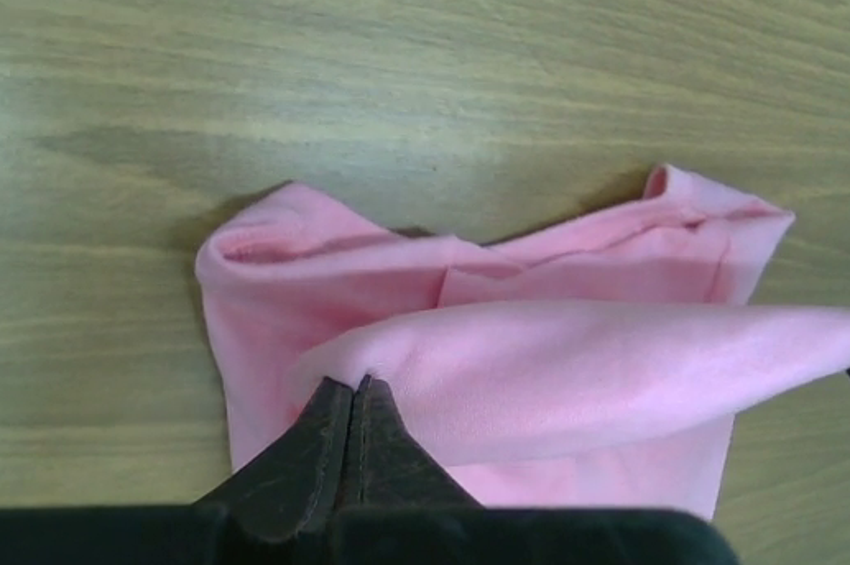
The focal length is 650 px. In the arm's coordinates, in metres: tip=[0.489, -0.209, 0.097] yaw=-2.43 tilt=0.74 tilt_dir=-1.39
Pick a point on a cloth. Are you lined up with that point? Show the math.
Cloth: pixel (572, 365)
Going straight down, the gripper lands at: (286, 327)
Gap right in the image ≈ 0.067 m
Gap up in the image ≈ -0.006 m
Image right, in the arm's axes = (cos(yaw), sin(yaw)) = (cos(-2.43), sin(-2.43)) = (-0.757, -0.653)
Image up, in the arm's axes = (-sin(yaw), cos(yaw)) = (0.653, -0.757)
Move = gap right × image right + gap up × image up = 0.067 × (-0.757, -0.653) + (-0.006) × (0.653, -0.757) = (-0.055, -0.039) m
Target = tip + move = (0.489, -0.209) + (-0.055, -0.039) = (0.434, -0.248) m
Distance to move = √((-0.055)² + (-0.039)²) = 0.067 m
Lined up (within 0.02 m)? 0.067 ≥ 0.02, so no
